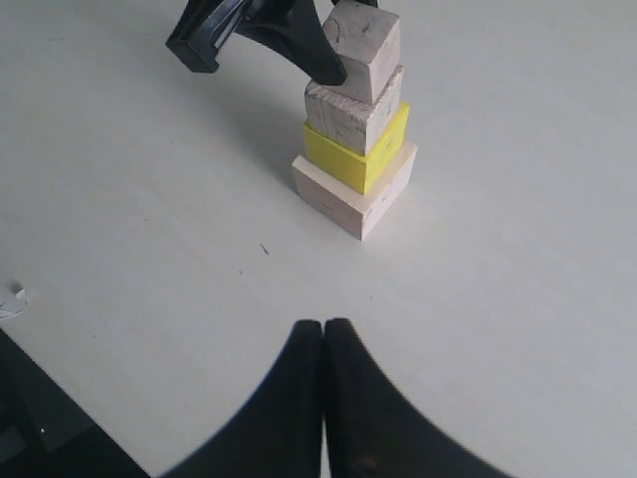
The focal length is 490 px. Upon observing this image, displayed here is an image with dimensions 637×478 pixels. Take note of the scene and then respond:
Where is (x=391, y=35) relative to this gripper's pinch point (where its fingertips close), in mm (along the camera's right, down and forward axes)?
(43, -143, 174)

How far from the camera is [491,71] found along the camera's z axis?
0.546 m

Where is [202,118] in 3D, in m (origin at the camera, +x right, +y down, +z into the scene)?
(-0.129, -0.114, 0.555)

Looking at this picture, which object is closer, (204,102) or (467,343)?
(467,343)

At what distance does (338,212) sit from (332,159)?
7.7 cm

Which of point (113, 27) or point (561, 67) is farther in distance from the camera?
point (113, 27)

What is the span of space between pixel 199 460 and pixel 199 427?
16.40 inches

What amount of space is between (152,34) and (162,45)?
2.2cm

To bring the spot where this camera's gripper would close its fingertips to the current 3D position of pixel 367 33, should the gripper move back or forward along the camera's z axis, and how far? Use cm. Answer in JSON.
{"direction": "forward", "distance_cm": 17.1}

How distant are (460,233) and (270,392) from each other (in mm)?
427

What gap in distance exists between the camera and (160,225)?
1.685 ft

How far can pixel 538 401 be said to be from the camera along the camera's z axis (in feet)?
1.393

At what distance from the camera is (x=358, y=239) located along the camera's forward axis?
48.8 cm

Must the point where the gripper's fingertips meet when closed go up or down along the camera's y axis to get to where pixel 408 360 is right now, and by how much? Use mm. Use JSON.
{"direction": "down", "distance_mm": 95}

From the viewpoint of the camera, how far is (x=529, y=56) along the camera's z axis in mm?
549

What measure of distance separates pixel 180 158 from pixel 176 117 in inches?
2.12

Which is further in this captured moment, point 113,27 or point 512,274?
point 113,27

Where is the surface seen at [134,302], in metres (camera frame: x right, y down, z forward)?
(-0.179, 0.082, 0.487)

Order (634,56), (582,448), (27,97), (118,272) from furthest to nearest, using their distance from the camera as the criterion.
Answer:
(27,97) → (634,56) → (118,272) → (582,448)

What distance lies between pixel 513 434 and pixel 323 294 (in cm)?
20.0

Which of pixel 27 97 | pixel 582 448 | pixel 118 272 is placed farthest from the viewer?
pixel 27 97

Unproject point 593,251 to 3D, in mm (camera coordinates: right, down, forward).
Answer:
(261, 31, 466)

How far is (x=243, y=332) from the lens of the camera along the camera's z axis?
0.467 metres

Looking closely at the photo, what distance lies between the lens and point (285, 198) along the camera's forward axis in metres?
0.512

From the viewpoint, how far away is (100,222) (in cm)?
52.0

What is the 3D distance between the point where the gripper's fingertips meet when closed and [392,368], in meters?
0.346

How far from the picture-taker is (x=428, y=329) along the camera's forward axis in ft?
1.488
